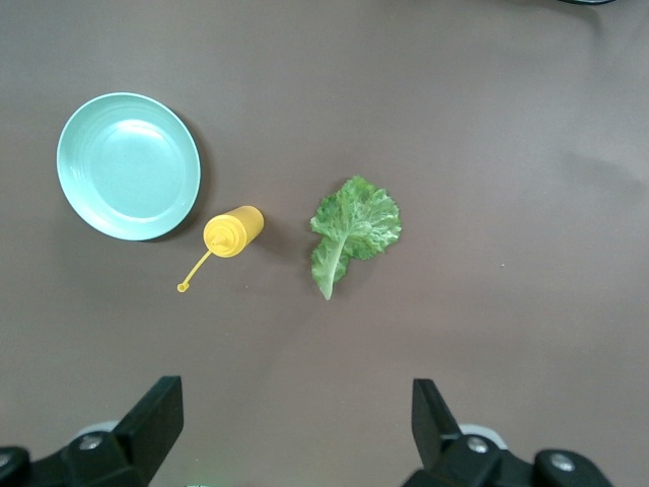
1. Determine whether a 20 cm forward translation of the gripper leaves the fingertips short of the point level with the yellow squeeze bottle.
yes
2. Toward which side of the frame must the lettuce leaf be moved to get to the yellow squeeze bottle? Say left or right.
left
